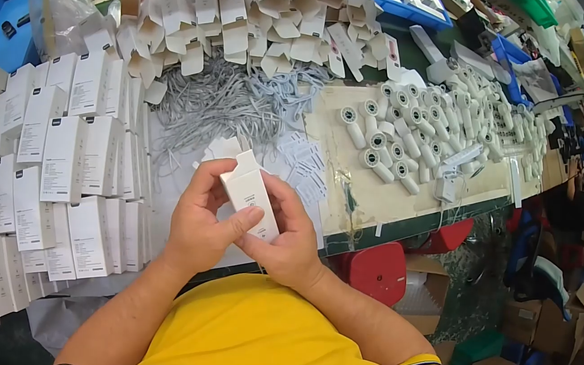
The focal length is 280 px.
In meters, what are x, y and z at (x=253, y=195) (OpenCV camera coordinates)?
(-0.042, 0.014, 0.298)

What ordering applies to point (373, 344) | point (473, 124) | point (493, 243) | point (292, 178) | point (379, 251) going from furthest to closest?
point (493, 243)
point (379, 251)
point (473, 124)
point (292, 178)
point (373, 344)

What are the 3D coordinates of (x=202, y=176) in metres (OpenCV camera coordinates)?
(-0.094, -0.007, 0.283)

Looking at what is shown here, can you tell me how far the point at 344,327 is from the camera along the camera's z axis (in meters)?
0.32

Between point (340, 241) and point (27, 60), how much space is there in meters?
0.94

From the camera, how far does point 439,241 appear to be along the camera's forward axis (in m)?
1.17

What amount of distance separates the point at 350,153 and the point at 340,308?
0.44 meters

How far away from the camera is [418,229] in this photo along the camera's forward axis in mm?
754

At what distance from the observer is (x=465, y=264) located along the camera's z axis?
172.7 centimetres

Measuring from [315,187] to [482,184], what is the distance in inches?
27.21

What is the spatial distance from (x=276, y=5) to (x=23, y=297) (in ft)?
2.44

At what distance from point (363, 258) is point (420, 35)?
0.86 meters

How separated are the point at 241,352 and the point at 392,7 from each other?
3.456 ft

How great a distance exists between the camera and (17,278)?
239mm

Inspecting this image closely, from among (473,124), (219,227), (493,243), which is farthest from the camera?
(493,243)

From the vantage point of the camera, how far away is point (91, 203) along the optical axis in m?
0.31

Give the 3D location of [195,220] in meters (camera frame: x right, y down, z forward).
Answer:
(-0.102, 0.040, 0.277)

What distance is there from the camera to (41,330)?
70.4 cm

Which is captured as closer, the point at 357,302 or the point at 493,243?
the point at 357,302

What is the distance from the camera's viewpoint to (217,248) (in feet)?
0.91

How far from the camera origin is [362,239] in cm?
68.2

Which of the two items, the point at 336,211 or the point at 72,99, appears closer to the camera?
the point at 72,99
